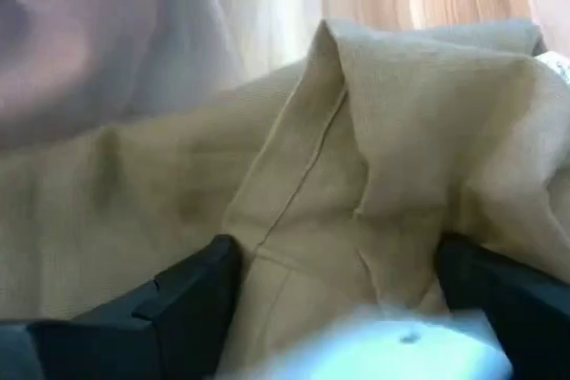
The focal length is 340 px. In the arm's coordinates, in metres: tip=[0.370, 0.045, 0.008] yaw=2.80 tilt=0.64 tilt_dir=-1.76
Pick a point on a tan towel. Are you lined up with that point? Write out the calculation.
Tan towel: pixel (388, 190)
Spot straight below the gripper: (337, 252)
Offset right in the image ≈ 0.015 m
Offset up in the image ≈ 0.015 m
Image right, in the arm's axes = (cos(yaw), sin(yaw)) = (cos(2.80), sin(2.80)) = (-0.942, 0.335)
Image up, in the arm's axes = (-sin(yaw), cos(yaw)) = (-0.335, -0.942)
Move = offset right × image right + offset up × image up = 0.015 × (-0.942, 0.335) + 0.015 × (-0.335, -0.942) = (-0.019, -0.009) m
Target = tip + move = (0.370, 0.045) + (-0.019, -0.009) = (0.351, 0.036) m
Length of the move = √((-0.019)² + (-0.009)²) = 0.021 m
Lined up (within 0.02 m)? 0.021 ≥ 0.02, so no
